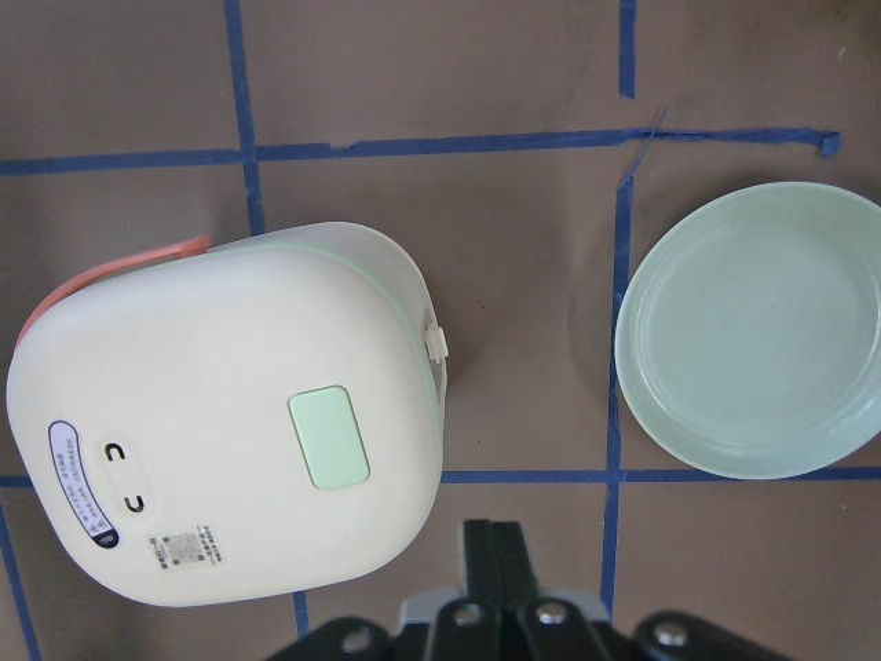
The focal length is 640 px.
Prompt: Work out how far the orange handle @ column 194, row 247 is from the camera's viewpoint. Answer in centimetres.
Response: 29.4 cm.

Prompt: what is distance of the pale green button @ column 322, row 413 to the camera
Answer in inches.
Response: 10.3 in.

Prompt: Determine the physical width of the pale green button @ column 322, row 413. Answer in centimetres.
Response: 2.5 cm.

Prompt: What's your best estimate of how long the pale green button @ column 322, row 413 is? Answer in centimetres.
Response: 4.4 cm.

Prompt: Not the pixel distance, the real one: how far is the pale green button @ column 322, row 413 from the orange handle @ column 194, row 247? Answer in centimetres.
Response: 10.2 cm.

